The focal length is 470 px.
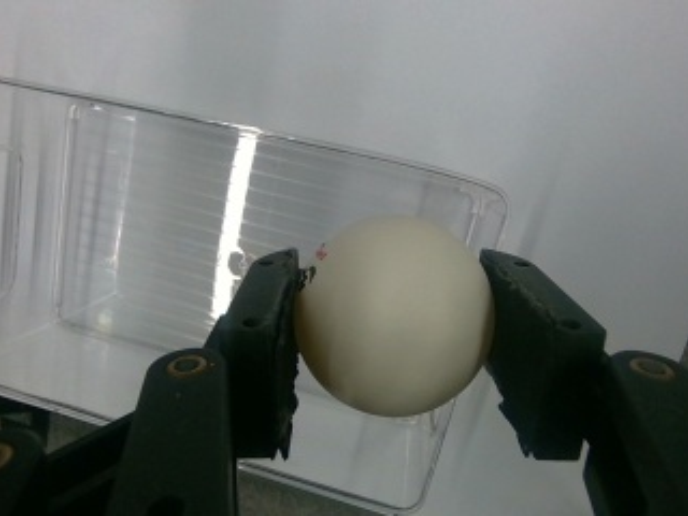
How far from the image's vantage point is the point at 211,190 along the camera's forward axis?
0.289 m

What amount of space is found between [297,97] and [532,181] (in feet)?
0.464

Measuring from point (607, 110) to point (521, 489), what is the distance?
0.235m

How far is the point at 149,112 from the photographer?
0.935 feet

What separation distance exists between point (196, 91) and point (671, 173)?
0.271m

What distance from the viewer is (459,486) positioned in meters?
0.305

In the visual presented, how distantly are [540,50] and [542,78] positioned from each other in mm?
14

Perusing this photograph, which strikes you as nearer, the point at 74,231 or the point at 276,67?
the point at 276,67

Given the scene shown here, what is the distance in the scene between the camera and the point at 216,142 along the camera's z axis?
0.926 feet

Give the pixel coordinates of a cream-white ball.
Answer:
(392,314)

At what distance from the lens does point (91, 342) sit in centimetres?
32.7

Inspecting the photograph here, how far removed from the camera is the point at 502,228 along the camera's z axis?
0.263 meters

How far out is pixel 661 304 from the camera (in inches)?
10.28

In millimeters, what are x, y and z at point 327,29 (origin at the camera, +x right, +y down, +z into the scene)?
(-9, -128, 260)

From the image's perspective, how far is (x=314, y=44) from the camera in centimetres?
26.2

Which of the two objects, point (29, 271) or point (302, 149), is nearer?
point (302, 149)

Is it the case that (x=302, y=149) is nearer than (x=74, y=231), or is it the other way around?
(x=302, y=149)

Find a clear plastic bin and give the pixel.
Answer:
(108, 203)

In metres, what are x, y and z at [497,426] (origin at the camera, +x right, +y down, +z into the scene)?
(0.097, 0.106, 0.292)
